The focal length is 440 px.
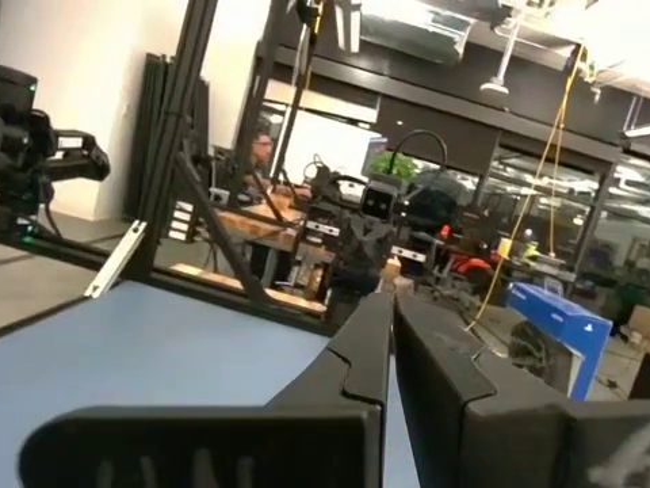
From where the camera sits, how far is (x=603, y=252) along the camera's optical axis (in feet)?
14.641

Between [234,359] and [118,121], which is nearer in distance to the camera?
[234,359]

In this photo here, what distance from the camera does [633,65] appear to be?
3933 mm

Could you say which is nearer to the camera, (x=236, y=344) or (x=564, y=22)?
(x=236, y=344)

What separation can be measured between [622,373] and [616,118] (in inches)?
100.92

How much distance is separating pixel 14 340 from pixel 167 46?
421.5 cm

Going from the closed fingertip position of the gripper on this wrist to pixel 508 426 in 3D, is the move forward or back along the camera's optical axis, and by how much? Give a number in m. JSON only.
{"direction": "back", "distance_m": 0.059}

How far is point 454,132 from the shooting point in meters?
4.531

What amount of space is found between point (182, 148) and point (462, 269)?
3.873 m

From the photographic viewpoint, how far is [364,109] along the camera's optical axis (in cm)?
462.4

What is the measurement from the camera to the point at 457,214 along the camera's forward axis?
4.433 meters

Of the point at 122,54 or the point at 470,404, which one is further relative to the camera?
the point at 122,54

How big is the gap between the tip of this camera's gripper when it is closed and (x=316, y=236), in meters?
0.530

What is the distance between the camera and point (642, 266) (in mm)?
4424

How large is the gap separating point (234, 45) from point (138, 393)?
4.128m

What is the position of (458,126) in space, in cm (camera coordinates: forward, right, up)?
(452.3, 140.2, 122.8)

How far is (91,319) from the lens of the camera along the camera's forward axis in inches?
23.63

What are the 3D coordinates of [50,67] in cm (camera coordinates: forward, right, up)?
(374.9, -223.8, 144.9)

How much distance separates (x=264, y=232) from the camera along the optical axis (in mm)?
1880

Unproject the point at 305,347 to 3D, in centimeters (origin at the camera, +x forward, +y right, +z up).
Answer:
(69.2, -2.9, -16.1)

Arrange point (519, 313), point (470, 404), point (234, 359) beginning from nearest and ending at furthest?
point (470, 404), point (234, 359), point (519, 313)

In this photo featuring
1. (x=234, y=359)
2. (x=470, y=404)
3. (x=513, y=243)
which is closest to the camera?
(x=470, y=404)

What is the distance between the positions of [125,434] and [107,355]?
1.804 feet

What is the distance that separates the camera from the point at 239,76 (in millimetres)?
4078

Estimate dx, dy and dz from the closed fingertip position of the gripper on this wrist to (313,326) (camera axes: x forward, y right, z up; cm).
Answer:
(66.1, -3.7, -12.3)

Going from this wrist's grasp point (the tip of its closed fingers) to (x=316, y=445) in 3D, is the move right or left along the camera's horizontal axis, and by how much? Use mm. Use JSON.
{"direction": "left", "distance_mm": 19}

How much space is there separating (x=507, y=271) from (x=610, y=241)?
4.341ft
